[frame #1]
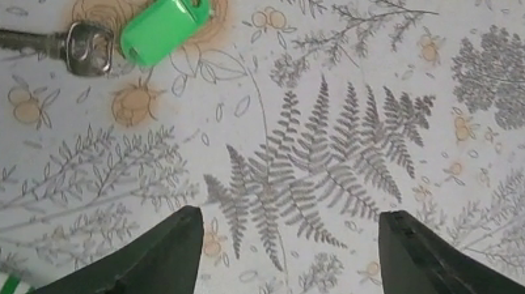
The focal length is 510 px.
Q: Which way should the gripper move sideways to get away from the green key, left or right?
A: Right.
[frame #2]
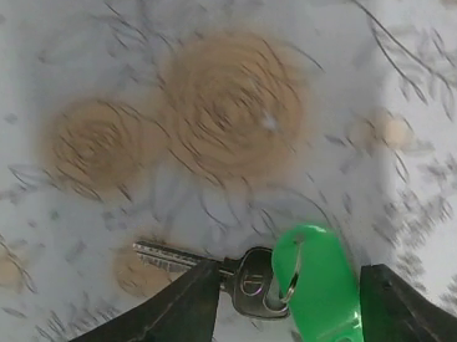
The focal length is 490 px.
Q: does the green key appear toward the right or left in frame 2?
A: Right.
